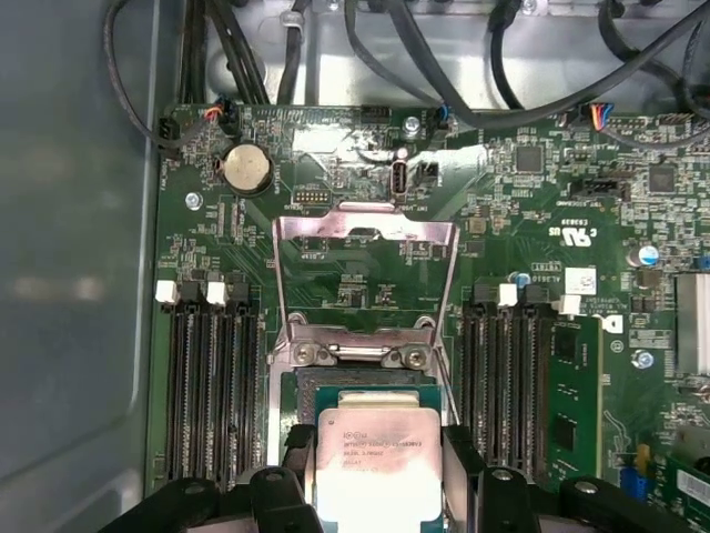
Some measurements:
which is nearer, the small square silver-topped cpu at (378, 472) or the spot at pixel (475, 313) The small square silver-topped cpu at (378, 472).
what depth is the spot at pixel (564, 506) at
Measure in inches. 4.2 inches.
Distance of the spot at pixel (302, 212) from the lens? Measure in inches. 7.5 inches.
